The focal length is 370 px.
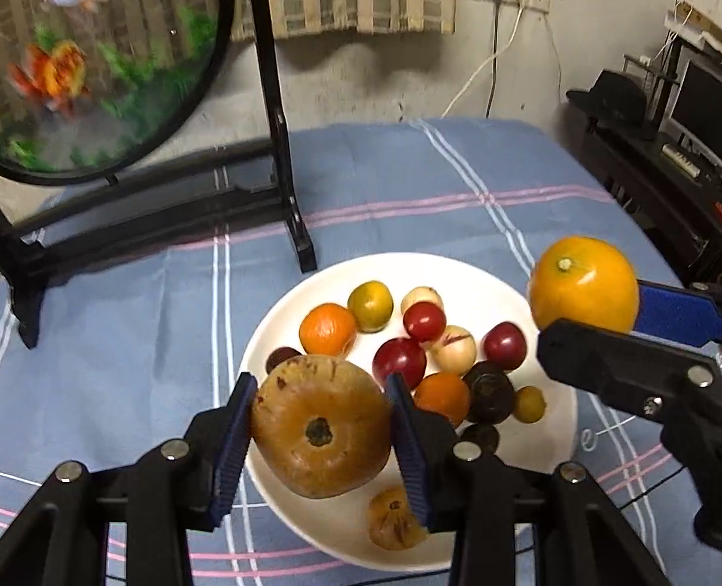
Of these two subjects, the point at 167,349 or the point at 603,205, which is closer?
the point at 167,349

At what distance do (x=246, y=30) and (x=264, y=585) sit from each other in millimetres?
998

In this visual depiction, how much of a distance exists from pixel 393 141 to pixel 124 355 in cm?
43.1

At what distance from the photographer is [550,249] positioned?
9.6 centimetres

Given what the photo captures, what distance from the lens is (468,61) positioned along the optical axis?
2.921 ft

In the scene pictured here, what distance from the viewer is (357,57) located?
0.838 m

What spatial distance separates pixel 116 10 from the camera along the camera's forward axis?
172 millimetres

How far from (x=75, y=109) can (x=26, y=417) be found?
0.301 metres

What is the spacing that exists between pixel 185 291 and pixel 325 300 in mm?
148

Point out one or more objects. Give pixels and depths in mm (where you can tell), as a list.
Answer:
- monitor (721, 112)
- black stand (81, 46): 179 mm
- blue checked tablecloth (439, 189): 421 mm
- large brown round fruit (321, 425): 100 mm
- white plate (320, 530): 190 mm

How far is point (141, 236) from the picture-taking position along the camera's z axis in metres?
0.342

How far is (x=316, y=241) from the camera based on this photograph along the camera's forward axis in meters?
0.383

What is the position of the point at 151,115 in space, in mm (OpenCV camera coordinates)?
(-180, -158, 258)

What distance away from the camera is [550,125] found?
110.9cm

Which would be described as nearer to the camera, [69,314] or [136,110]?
[136,110]

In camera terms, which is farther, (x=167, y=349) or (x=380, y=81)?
(x=380, y=81)

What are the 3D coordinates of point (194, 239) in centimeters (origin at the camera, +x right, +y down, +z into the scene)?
(-19.0, -6.2, 38.6)

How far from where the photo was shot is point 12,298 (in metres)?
0.268
